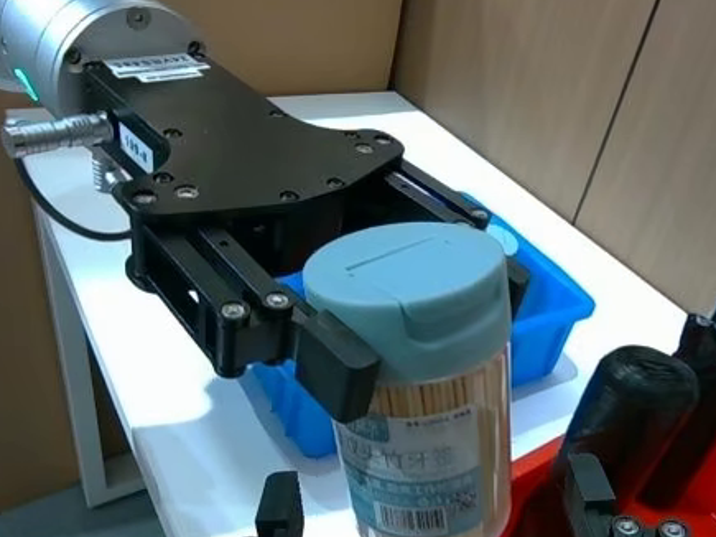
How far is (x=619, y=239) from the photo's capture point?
655mm

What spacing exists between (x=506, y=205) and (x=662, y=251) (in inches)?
7.08

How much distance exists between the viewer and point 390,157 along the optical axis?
0.20 m

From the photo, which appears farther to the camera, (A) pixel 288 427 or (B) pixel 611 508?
(A) pixel 288 427

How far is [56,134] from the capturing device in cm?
19.7

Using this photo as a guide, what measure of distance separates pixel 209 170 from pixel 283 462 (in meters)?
0.27

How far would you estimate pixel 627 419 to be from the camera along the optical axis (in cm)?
26.3

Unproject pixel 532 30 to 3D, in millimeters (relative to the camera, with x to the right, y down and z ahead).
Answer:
(192, -262, 702)

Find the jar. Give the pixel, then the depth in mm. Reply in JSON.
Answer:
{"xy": [420, 427], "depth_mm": 147}

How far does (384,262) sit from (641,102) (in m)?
0.55

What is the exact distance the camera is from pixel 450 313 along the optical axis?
13.7cm

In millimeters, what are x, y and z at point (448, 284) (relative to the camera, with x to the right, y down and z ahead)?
(20, 3, 139)

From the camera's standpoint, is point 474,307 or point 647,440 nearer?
point 474,307

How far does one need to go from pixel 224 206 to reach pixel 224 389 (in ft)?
0.99

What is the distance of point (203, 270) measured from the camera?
14.9cm

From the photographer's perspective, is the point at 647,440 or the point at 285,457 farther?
the point at 285,457

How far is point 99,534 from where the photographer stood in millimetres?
1024

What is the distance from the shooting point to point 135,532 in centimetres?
103.0
